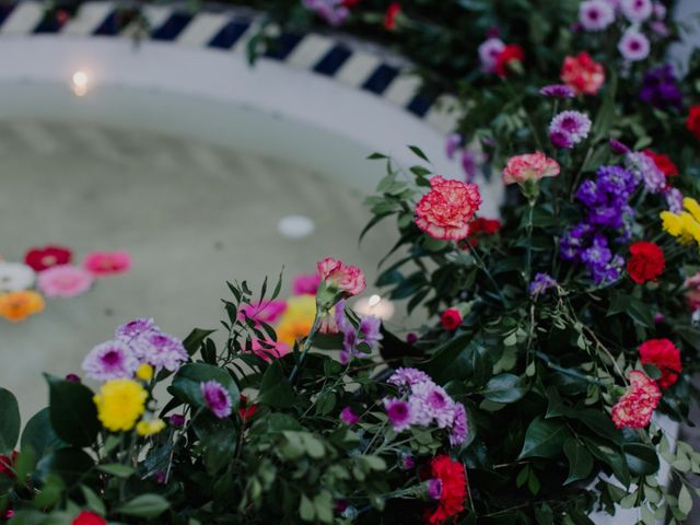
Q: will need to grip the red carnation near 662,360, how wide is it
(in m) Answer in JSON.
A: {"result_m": 0.05}
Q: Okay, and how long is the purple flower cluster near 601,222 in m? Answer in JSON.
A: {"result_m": 0.12}
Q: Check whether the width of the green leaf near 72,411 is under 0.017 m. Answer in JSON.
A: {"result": false}
